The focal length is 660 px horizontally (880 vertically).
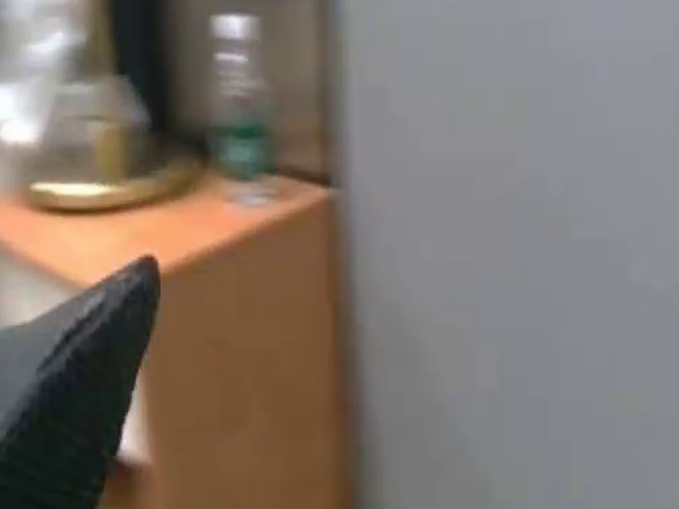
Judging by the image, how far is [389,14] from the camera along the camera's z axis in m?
0.715

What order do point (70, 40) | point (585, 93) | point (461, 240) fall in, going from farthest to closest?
point (70, 40), point (461, 240), point (585, 93)

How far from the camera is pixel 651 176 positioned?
1.851ft

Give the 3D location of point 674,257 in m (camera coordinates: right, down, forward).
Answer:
(0.300, 0.002, 0.571)

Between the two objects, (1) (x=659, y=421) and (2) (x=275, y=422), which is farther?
(2) (x=275, y=422)

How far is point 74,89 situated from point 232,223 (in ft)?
1.208

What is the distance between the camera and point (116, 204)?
31.79 inches

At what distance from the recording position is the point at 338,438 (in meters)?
0.915

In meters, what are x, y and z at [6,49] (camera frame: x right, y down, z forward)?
(-0.442, -0.205, 0.920)

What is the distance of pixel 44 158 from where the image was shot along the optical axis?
3.064 feet

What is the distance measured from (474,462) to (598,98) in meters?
0.383

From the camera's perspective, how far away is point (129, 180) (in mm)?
831

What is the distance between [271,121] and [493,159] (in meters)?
0.343

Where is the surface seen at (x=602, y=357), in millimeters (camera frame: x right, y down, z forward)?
(265, 77, 648)

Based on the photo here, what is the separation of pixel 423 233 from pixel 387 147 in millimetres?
86

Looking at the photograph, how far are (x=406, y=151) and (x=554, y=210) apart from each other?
18.3 cm

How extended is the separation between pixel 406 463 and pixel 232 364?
0.287 metres

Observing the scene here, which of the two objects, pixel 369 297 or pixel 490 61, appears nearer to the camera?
pixel 490 61

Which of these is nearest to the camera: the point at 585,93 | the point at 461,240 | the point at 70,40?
the point at 585,93

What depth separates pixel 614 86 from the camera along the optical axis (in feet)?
1.855

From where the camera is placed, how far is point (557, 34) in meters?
0.589

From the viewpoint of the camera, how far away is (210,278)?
71.0 centimetres

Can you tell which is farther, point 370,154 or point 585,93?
point 370,154
